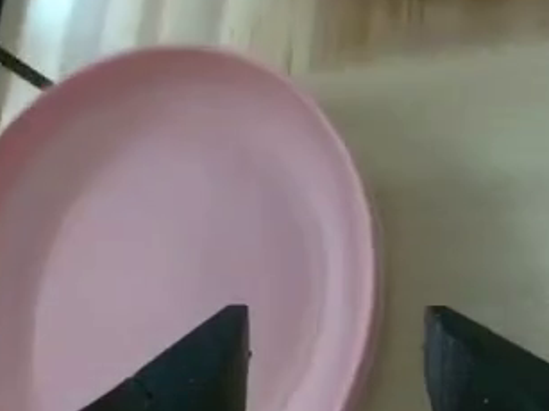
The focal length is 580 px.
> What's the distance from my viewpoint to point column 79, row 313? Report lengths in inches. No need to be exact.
10 inches.
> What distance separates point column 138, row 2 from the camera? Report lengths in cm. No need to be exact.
38 centimetres.
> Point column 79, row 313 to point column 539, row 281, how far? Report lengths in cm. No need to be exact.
18 centimetres.
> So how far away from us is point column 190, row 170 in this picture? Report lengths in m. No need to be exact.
0.25 metres.
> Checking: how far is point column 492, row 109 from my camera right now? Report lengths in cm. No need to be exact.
22 centimetres.
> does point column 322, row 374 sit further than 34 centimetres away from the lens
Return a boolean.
False
